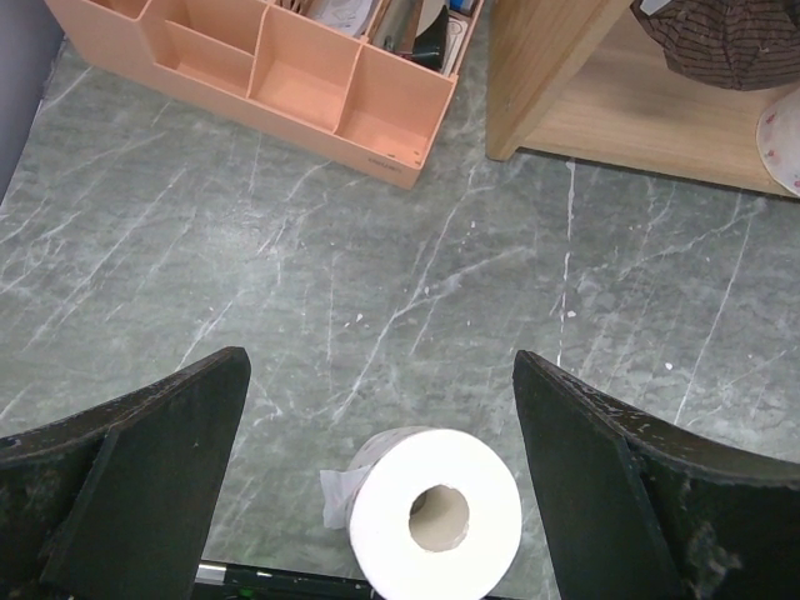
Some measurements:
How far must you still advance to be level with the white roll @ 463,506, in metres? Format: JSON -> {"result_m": 0.020}
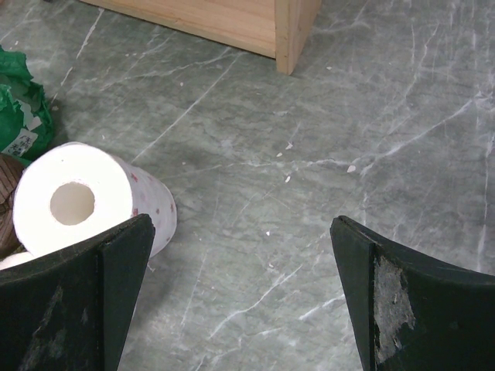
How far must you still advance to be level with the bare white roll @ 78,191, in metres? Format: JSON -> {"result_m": 0.077}
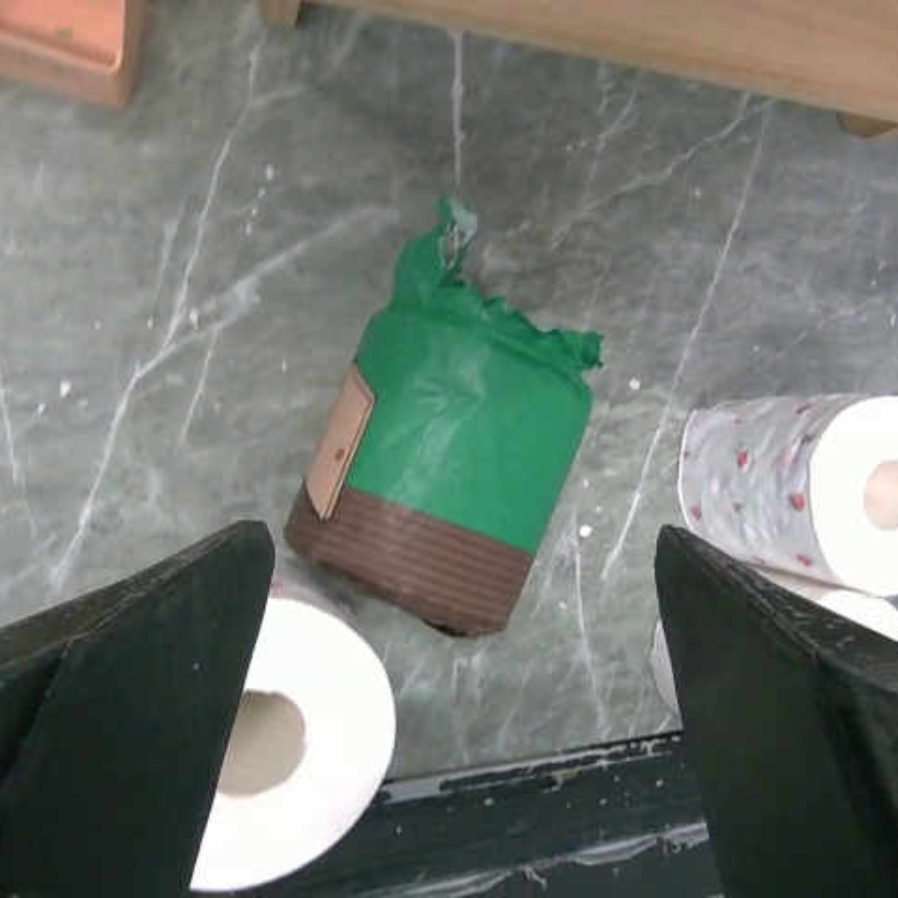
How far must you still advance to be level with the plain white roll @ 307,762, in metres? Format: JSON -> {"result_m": 0.005}
